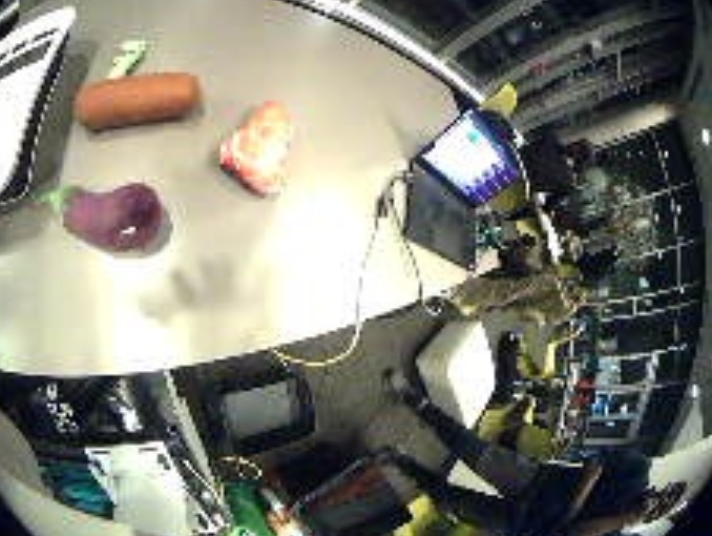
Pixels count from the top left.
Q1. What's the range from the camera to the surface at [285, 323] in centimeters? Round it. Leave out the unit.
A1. 39

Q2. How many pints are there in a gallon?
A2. Eight pints

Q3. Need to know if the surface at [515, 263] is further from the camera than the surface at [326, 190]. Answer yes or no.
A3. yes

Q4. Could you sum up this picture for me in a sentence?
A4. A wide, distorted view shows a pale table with a purple eggplant, an orange carrot-like piece and a reddish item on it, with a laptop and a cluttered room beyond.

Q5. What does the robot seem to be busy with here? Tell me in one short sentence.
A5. It seems to be set up to handle toy food on a table.

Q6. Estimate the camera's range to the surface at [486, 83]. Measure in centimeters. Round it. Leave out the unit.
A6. 242

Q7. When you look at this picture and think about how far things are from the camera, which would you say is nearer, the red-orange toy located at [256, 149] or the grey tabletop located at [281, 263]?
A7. red-orange toy

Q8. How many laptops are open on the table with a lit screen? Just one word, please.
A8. One

